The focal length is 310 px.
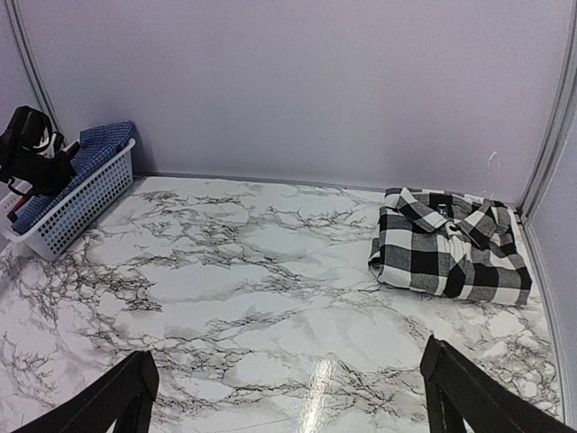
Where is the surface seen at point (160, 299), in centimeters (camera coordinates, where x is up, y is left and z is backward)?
(-12.7, 18.0, -42.9)

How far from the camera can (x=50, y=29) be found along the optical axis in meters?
0.517

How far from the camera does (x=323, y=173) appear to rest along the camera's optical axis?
0.606 metres

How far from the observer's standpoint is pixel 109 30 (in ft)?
1.640

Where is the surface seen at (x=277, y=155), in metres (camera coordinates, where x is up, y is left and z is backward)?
(0.115, 0.007, -0.608)

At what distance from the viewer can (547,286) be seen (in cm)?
36.0

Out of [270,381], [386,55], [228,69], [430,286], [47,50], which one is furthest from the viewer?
[47,50]

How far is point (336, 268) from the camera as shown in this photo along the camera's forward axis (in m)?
0.442

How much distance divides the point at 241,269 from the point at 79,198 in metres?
0.358

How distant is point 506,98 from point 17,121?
83.2cm

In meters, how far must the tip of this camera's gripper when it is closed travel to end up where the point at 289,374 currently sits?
0.271

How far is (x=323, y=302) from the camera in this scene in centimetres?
39.9

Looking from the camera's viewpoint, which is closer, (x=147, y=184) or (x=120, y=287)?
(x=120, y=287)

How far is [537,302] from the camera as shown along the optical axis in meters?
0.333

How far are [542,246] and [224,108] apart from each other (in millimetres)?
654

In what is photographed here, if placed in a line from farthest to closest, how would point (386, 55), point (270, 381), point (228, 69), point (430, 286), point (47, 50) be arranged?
point (47, 50) > point (228, 69) > point (386, 55) > point (430, 286) > point (270, 381)

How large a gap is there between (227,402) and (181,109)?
1.759 ft

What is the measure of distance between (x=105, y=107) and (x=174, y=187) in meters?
0.276

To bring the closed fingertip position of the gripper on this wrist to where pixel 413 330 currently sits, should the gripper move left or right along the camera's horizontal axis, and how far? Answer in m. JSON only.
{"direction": "right", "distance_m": 0.166}

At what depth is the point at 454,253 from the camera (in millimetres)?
362

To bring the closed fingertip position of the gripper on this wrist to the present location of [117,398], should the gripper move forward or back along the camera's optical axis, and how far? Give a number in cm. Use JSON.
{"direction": "back", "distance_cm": 2.3}

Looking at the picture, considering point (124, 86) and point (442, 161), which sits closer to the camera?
point (442, 161)

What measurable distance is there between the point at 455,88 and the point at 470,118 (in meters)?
0.060

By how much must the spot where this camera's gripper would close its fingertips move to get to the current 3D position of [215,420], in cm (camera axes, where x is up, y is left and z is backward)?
(-17.9, 7.5, -19.6)

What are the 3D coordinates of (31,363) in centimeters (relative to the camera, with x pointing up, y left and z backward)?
(-23.5, 39.4, -34.0)

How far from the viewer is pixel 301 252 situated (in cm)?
47.4
